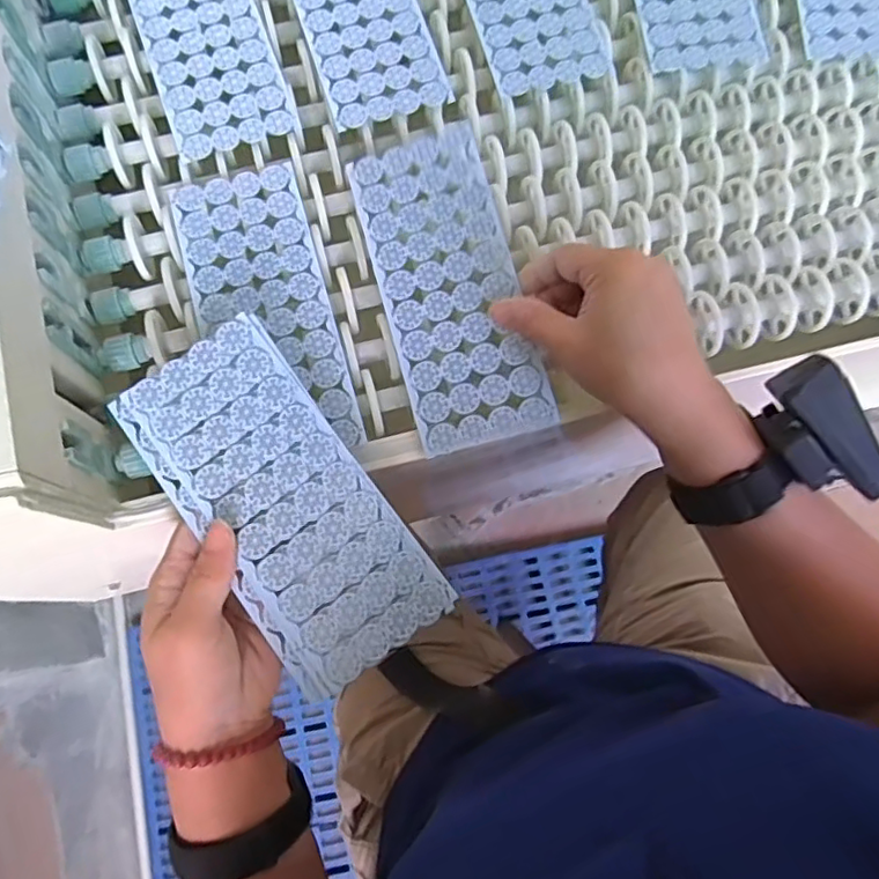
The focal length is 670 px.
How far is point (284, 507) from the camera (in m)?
0.347
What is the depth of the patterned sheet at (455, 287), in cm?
39.9
